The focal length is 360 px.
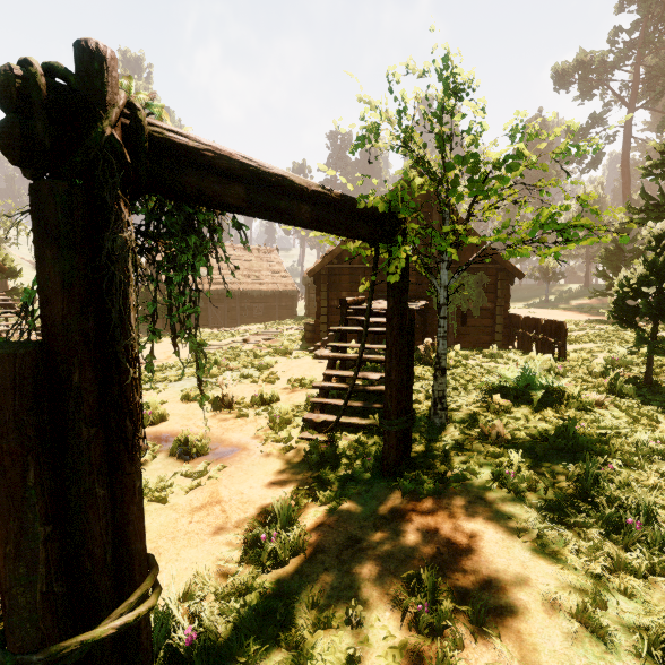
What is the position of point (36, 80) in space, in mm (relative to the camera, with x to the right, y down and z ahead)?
(-1286, -1099, 1623)

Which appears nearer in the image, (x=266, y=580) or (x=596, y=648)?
(x=596, y=648)

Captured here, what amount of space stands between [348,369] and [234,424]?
11.3 feet

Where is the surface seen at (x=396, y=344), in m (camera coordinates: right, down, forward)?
(0.83, 0.15, 4.58)

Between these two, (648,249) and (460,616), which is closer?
(460,616)

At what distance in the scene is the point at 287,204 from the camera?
9.73 feet

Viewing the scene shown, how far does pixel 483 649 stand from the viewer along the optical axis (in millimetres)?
2462

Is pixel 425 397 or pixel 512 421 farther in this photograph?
pixel 425 397

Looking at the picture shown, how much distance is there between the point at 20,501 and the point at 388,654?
8.06 ft

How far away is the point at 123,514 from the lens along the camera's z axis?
79.3 inches

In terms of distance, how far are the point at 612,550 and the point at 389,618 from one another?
2000 mm

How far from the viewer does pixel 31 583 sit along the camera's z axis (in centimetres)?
167

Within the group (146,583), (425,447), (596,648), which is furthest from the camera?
(425,447)

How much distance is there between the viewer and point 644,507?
3.34 m

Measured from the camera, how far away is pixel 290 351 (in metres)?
13.7

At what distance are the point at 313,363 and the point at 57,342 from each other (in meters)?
9.12

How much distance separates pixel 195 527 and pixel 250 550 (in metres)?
0.90

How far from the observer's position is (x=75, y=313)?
1731 millimetres

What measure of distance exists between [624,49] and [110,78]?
46.9 m

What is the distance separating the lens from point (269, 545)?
3.43m

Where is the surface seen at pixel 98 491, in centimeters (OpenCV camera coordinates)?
(-118, 81, 188)

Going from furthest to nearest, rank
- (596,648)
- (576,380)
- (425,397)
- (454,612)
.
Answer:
(576,380) → (425,397) → (454,612) → (596,648)

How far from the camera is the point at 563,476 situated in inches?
172
